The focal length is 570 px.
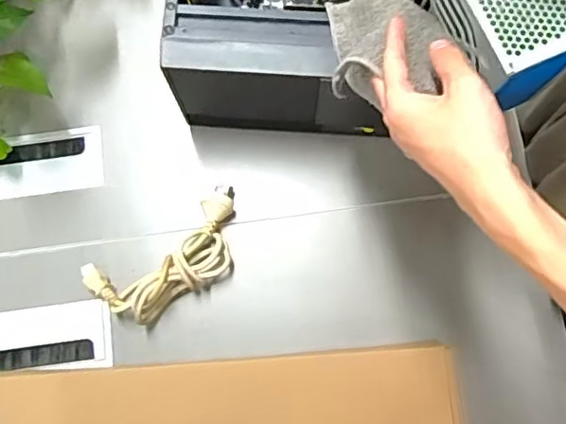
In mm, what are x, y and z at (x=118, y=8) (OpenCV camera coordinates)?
(-214, -266, 743)

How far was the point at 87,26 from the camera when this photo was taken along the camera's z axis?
28.96 inches

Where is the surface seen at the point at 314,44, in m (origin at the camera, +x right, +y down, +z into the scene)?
(0.031, -0.162, 0.553)

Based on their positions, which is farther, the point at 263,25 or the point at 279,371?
the point at 279,371

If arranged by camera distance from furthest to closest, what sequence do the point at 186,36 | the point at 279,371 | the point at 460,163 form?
1. the point at 279,371
2. the point at 186,36
3. the point at 460,163

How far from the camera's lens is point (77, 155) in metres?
0.716

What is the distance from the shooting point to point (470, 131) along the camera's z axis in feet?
1.166

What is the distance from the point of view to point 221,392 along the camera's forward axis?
0.691 metres

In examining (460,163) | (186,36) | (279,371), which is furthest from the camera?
(279,371)

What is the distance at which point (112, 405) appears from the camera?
641 mm

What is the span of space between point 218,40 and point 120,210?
0.259 m

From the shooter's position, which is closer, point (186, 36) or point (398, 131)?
point (398, 131)

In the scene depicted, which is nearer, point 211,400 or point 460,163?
point 460,163

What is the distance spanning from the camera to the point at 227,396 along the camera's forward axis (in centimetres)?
68.9

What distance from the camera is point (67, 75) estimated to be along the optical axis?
0.738 m

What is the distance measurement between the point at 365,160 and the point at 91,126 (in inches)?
13.72

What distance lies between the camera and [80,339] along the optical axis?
66.6 centimetres

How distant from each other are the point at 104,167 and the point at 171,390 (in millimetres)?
283

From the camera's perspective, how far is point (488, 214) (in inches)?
13.75

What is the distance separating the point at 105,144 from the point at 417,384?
0.496 m

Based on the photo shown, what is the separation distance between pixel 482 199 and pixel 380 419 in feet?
1.397

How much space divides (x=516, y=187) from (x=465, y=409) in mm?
454

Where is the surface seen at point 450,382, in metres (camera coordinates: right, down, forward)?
(0.212, 0.216, 0.722)
